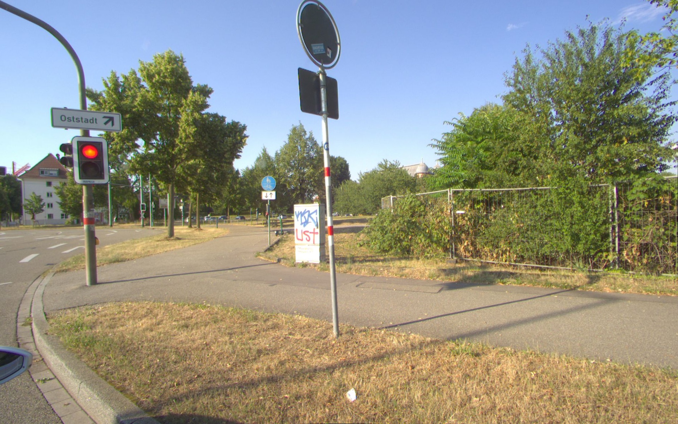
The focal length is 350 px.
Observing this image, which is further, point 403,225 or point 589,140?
point 403,225

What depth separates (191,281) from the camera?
748 centimetres

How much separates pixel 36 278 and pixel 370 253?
30.6 feet

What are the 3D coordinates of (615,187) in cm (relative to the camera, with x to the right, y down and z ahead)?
(558, -60, 700)

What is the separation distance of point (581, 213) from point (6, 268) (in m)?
15.7

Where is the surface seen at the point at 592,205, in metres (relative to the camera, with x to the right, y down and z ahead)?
(5.35, -0.27, 7.34)

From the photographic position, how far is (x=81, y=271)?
9.67m

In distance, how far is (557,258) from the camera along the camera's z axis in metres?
9.32

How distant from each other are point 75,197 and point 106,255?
5187 centimetres

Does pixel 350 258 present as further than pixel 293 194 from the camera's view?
No

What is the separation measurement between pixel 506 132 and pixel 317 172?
22.7 m

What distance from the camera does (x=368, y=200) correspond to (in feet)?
200

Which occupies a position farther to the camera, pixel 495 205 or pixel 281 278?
pixel 495 205

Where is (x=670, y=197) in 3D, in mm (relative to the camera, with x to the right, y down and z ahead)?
(6354, -381, 6663)

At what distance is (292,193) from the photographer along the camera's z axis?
32890 millimetres

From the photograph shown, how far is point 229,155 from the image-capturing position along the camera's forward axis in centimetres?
1758

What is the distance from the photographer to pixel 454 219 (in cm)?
924

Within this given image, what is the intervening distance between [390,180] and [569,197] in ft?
174

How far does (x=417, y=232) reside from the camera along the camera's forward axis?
977 centimetres

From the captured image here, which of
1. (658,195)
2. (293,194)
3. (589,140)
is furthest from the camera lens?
(293,194)

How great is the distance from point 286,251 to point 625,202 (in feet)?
31.6

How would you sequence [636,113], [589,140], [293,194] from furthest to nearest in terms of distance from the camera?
[293,194] → [589,140] → [636,113]

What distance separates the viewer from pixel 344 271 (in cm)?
796
